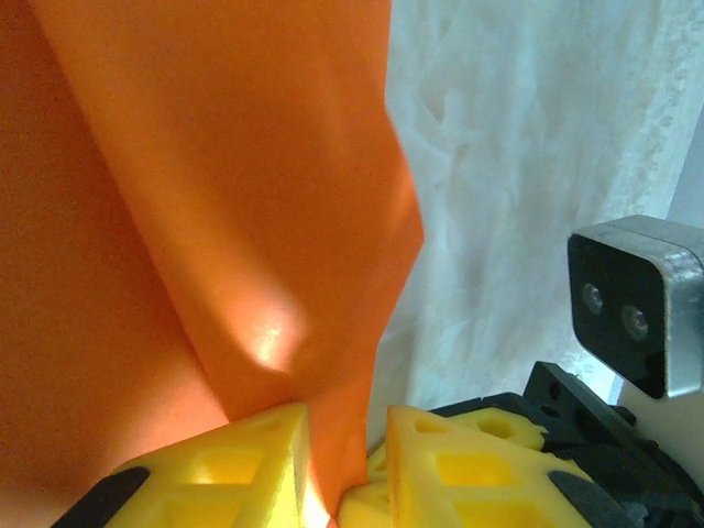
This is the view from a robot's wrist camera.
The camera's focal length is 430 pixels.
Guess how far the spot at (x=20, y=409) is from the lens. (in meters) Roughly is fine.
Answer: 0.06 m
Guess how far the spot at (x=342, y=486) is from the lens. (in meters) Roughly is fine.
Answer: 0.12 m
Guess how far the spot at (x=288, y=262) is from the lens. (in meters) Roughly is fine.
Answer: 0.09 m
